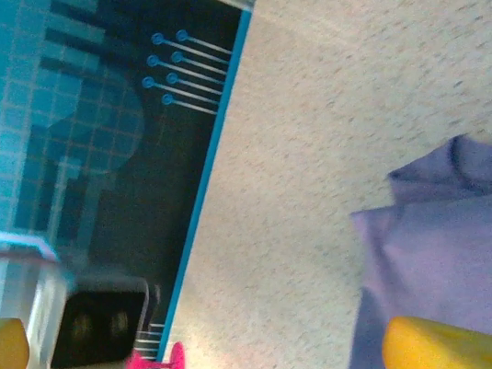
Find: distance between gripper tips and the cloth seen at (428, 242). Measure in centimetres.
15.9 centimetres.
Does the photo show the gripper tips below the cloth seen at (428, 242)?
Yes.
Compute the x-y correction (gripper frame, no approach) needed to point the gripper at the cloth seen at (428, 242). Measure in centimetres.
Right: 12.2 centimetres, then down: 3.3 centimetres.
